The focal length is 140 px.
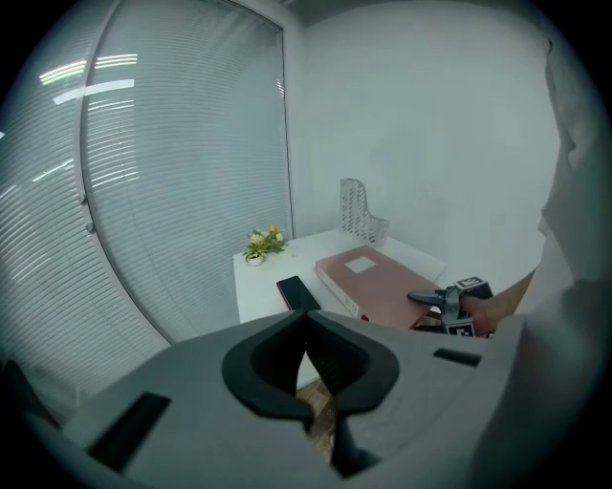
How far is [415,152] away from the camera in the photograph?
63.4 centimetres

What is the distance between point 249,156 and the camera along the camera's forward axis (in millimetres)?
713

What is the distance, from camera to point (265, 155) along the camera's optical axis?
79.0 centimetres

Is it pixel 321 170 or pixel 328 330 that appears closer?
pixel 328 330

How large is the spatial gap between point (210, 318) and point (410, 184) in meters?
1.435

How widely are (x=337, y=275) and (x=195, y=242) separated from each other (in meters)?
0.656

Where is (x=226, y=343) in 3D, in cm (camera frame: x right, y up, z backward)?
(-3.9, -5.0, -5.7)

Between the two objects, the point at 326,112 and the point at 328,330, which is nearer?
the point at 328,330

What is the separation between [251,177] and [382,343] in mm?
901

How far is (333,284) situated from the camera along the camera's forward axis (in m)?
0.395

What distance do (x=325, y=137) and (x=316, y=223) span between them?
2.419ft

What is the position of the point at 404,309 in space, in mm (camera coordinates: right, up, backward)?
(226, -157, -280)

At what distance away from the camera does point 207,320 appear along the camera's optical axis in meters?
0.689

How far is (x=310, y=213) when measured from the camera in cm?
123.1

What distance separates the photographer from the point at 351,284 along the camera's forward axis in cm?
37.0

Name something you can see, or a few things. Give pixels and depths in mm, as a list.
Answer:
- folder (378, 281): 372 mm

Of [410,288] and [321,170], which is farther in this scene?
[321,170]

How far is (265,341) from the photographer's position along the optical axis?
6.3 centimetres
